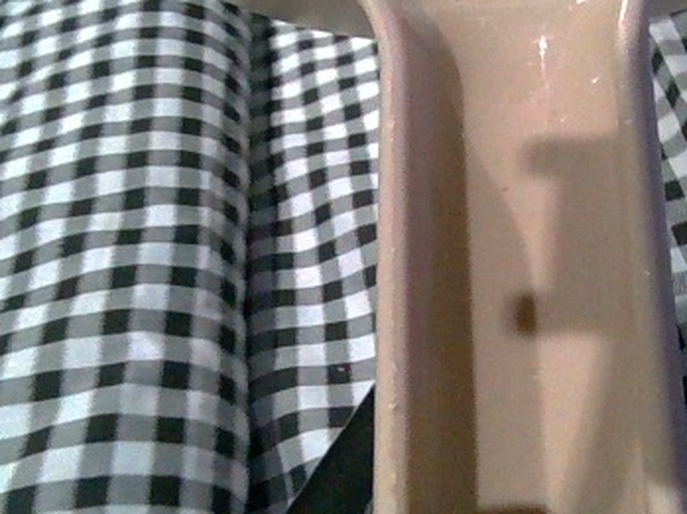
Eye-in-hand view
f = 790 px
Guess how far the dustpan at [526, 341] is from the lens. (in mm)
Roughly 88 mm from the viewpoint.

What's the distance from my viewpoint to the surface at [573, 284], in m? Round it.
Roughly 0.09 m.

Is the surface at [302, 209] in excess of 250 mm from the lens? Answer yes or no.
yes

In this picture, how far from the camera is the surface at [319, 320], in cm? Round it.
It's roughly 34 cm from the lens.

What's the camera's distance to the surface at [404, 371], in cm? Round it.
8 cm from the camera.

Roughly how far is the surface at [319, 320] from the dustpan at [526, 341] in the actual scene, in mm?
The distance is about 250 mm.

